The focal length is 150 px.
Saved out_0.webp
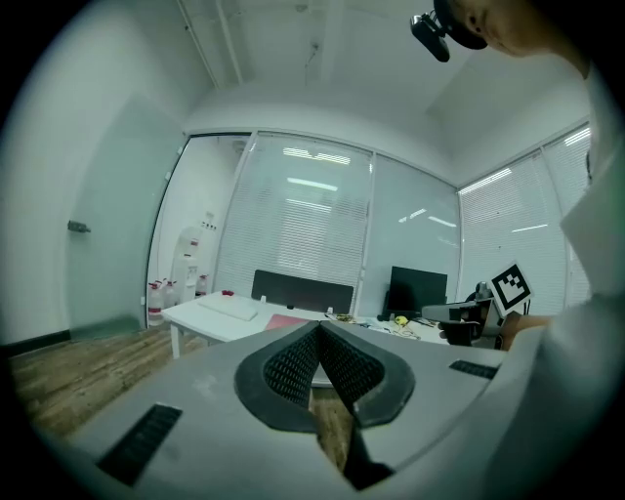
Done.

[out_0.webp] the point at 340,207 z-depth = 1.2 m
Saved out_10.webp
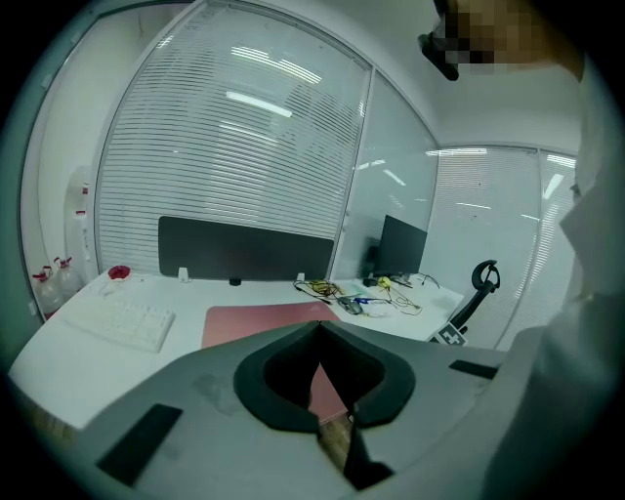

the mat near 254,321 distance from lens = 0.4 m
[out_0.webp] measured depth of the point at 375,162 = 1.3 m
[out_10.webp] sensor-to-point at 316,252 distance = 0.7 m
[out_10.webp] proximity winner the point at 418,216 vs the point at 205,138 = The point at 205,138
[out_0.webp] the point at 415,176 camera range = 1.3 m
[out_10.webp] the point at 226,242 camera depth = 0.5 m
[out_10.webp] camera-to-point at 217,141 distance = 0.4 m
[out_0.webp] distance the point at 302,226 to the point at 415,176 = 1.3 m
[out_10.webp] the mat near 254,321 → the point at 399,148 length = 1.4 m
